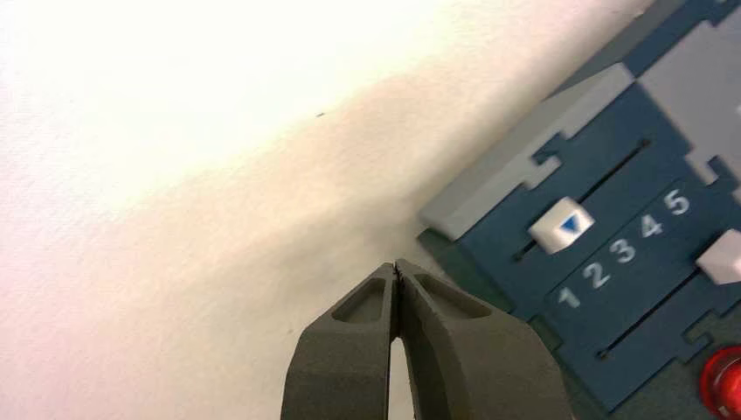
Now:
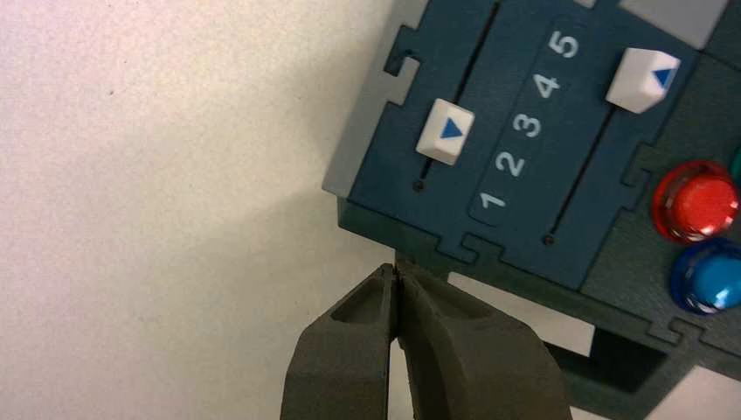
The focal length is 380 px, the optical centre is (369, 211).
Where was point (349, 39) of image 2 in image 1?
hidden
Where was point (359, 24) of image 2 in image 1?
hidden
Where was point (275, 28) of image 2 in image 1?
hidden
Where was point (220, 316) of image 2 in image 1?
out of view
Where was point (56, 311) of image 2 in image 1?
out of view
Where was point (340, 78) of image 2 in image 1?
hidden
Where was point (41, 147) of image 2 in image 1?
[236, 384]
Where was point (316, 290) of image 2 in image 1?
out of view
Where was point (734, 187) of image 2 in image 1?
out of view
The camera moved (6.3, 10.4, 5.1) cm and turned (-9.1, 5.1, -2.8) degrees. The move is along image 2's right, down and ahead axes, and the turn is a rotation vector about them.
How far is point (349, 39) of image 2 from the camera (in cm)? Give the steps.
Match in image 1: hidden, so can't triangulate
Estimated depth ≈ 20.7 cm
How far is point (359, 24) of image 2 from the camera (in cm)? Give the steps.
Match in image 1: hidden, so can't triangulate
Estimated depth ≈ 20.6 cm
